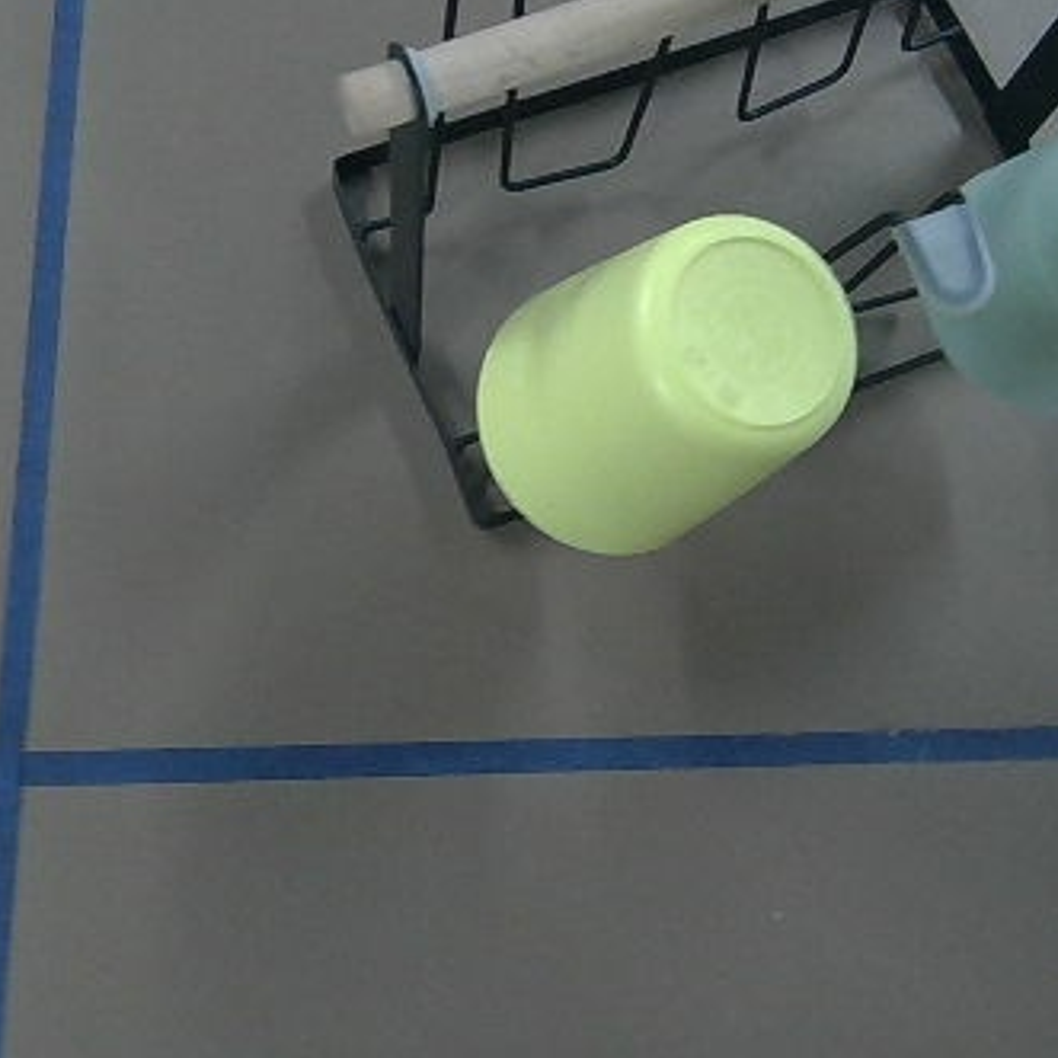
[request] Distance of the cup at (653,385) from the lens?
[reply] Around 0.320 m.
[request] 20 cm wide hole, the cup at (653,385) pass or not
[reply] Yes.
